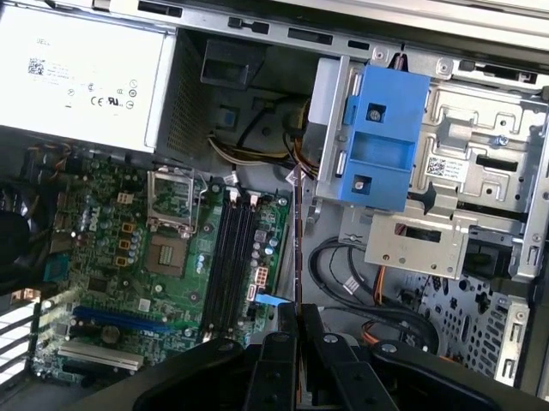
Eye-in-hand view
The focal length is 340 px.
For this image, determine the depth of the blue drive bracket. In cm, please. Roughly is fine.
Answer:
approx. 20 cm
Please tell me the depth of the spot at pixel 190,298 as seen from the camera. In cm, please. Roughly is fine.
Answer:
approx. 36 cm
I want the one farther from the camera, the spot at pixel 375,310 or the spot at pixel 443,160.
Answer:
the spot at pixel 375,310
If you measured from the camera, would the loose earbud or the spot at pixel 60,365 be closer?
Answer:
The camera can't see the loose earbud from here.
